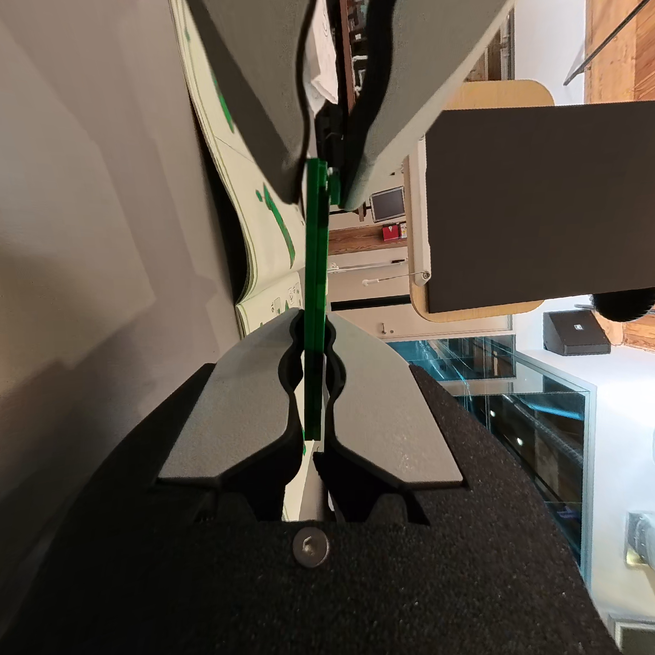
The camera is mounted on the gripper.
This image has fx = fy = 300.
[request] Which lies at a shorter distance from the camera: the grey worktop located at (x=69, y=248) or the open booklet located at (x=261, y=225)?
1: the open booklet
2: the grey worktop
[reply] 2
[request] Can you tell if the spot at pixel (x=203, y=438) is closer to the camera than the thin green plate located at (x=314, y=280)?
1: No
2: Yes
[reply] 2
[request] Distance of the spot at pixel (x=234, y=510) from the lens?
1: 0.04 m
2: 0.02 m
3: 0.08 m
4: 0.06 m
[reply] 4
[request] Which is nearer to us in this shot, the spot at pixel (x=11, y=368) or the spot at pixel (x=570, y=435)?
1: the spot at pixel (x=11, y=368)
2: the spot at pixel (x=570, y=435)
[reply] 1
